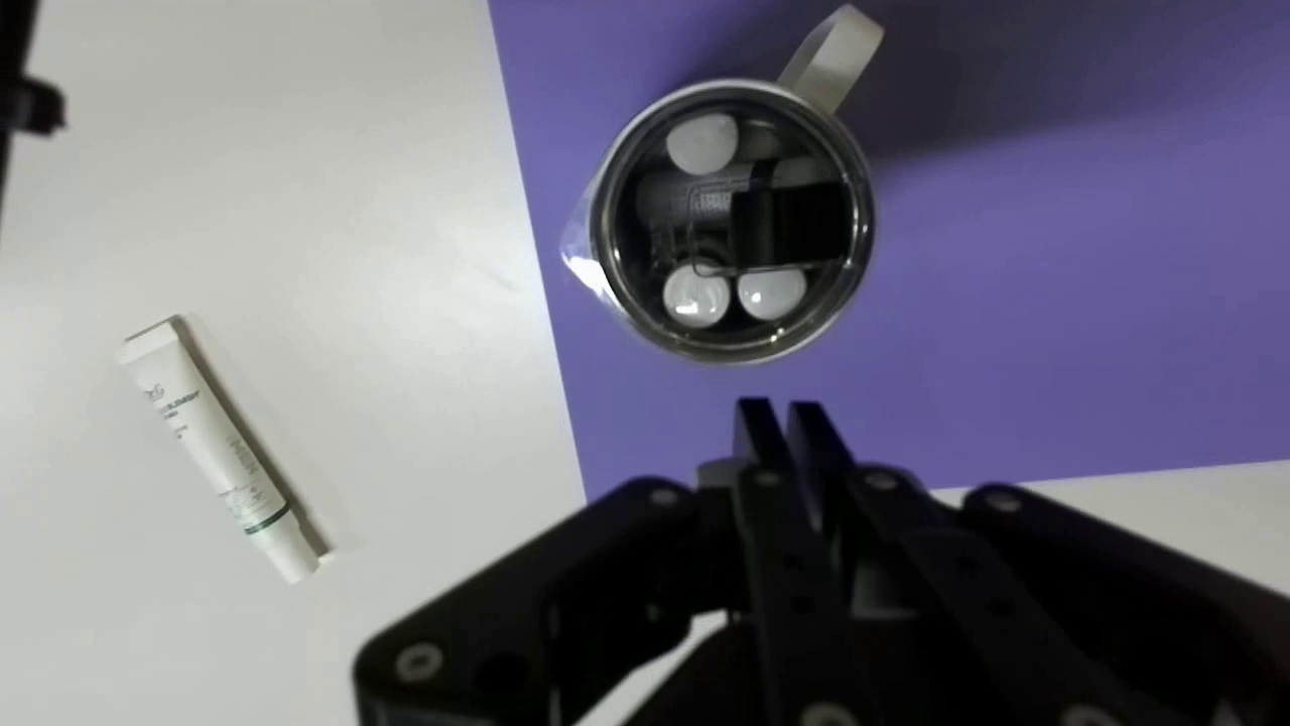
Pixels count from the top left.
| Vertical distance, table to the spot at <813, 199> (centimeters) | 9.2 |
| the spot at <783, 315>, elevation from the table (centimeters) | 9.2 |
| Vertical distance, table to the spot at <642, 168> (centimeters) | 9.0 |
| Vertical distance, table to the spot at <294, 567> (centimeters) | 1.7 |
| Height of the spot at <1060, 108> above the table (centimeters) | 0.0 |
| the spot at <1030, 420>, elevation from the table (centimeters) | 0.0 |
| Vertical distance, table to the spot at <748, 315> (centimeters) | 8.5 |
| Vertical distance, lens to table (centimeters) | 31.8 |
